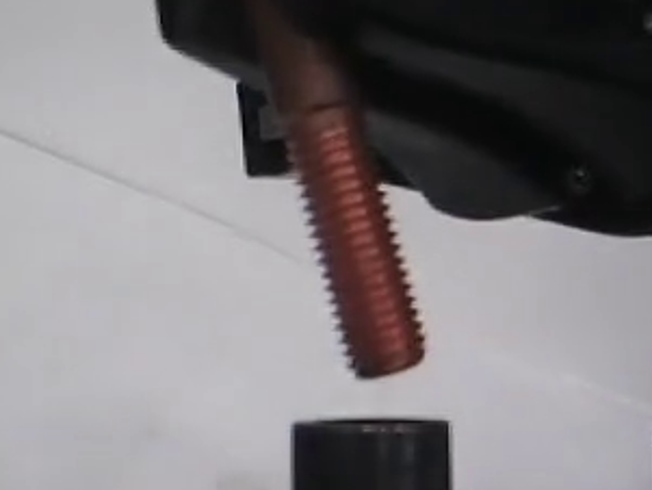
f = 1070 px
* **nearer to lens (the spot at pixel [364, 478] / the spot at pixel [629, 423]):** the spot at pixel [364, 478]
* **farther one between the spot at pixel [282, 222] and the spot at pixel [371, 458]:** the spot at pixel [282, 222]
* **lens-to-spot at pixel [230, 181] distance:** 72.2 centimeters
* **the spot at pixel [3, 241] depth value:** 66.5 centimeters
